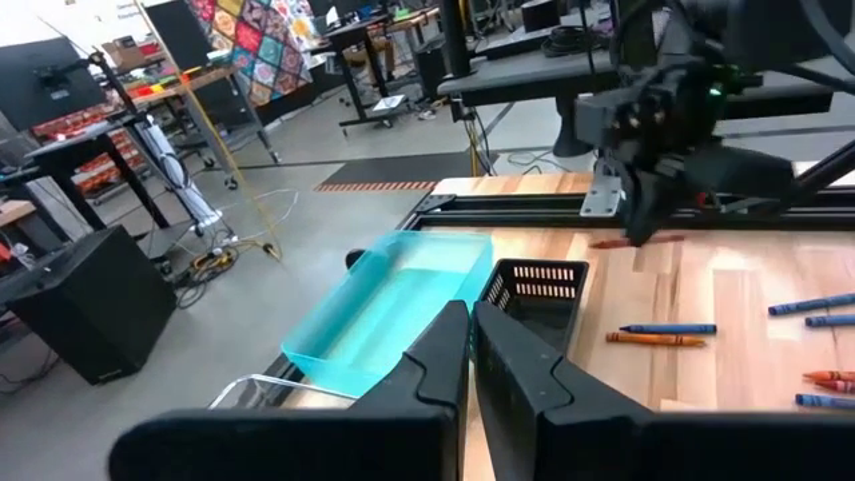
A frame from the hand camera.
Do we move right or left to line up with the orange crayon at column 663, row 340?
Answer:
That's right.
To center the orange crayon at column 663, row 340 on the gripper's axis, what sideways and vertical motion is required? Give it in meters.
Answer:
It's 0.228 m to the right and 0.189 m down.
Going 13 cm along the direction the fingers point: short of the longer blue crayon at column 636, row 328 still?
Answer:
yes
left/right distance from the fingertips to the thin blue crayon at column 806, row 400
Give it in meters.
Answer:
Should be 0.301 m to the right.
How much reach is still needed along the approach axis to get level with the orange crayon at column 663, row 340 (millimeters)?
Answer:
287 mm more.
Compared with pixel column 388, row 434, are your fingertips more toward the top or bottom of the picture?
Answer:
The fingertips are closer to the top edge than pixel column 388, row 434.
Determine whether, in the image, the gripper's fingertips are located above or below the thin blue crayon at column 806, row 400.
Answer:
In the image, the gripper's fingertips are above the thin blue crayon at column 806, row 400.
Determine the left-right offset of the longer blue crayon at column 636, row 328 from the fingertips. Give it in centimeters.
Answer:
Should be 21.1 cm to the right.
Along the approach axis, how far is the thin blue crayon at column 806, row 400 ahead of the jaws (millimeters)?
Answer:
Roughly 196 mm ahead of the tips.
